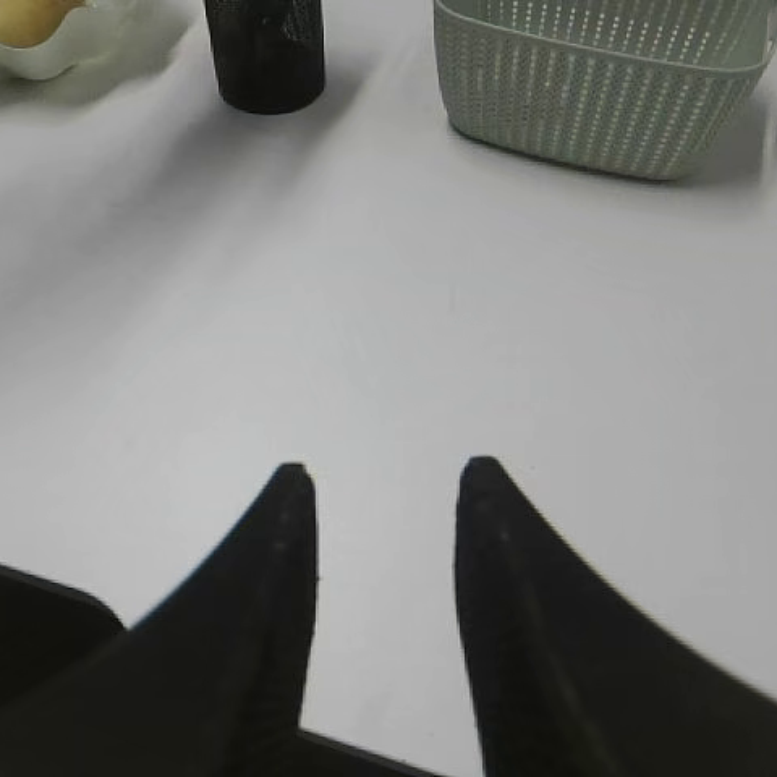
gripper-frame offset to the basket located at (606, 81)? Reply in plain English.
Expressed in the hand's own frame, the displacement to the basket is 5.1 in to the right, 1.1 in up and 14.8 in forward.
